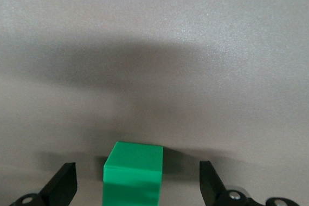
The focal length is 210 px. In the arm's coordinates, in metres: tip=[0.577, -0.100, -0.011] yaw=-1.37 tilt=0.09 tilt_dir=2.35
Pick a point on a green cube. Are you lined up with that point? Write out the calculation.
Green cube: at (133, 185)
Going straight down, the gripper lands at: (138, 165)
Offset right in the picture ≈ 0.003 m
Offset up in the picture ≈ 0.010 m (measured in the arm's xy plane; from this camera angle, the point appears below the landing spot)
Picture right, in the arm's axes = (cos(yaw), sin(yaw)) = (cos(-1.37), sin(-1.37)) = (0.199, -0.980)
Picture up, in the arm's axes = (-sin(yaw), cos(yaw)) = (0.980, 0.199)
Move = offset right · picture right + offset up · picture up = 0.003 · (0.199, -0.980) + 0.010 · (0.980, 0.199) = (0.010, -0.001) m
Goal = tip + move = (0.577, -0.100) + (0.010, -0.001) = (0.587, -0.101) m
Distance to move = √(0.010² + (-0.001)²) = 0.010 m
Lined up (within 0.02 m)? 0.010 < 0.02, so yes
